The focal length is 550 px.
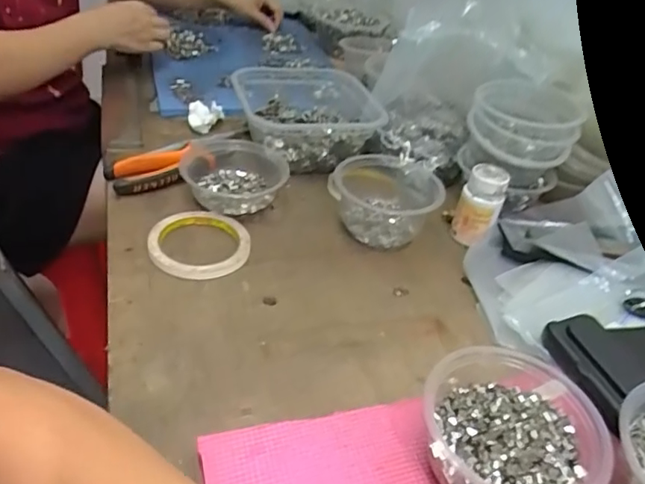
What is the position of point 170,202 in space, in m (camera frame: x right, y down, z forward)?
(-0.163, -0.043, 0.596)

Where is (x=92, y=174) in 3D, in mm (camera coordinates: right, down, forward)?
(-352, -104, 850)

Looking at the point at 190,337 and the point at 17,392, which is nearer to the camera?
the point at 17,392

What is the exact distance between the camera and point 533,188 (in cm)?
63.3

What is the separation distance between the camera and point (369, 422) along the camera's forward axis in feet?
1.33

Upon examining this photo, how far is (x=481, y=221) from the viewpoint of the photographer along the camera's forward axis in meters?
0.59

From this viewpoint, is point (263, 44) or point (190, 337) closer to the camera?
point (190, 337)

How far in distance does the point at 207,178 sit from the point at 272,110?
164 millimetres

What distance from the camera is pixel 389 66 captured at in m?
0.70

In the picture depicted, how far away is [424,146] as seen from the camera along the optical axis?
2.286 ft

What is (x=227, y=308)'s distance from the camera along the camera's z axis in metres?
0.49

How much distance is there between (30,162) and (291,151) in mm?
408

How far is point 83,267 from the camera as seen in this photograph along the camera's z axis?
102.2 cm

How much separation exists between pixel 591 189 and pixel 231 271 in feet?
1.36

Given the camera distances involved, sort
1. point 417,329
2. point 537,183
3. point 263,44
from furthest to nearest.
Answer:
1. point 263,44
2. point 537,183
3. point 417,329

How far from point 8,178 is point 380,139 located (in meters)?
0.54

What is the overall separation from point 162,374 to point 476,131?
414 mm

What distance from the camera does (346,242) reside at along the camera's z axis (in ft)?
1.93

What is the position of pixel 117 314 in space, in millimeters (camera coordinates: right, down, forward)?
(-172, 61, 466)

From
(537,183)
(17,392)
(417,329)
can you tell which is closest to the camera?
(17,392)

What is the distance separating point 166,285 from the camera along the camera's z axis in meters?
0.51

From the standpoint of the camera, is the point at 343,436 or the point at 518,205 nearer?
the point at 343,436

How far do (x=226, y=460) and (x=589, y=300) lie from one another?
38.5cm
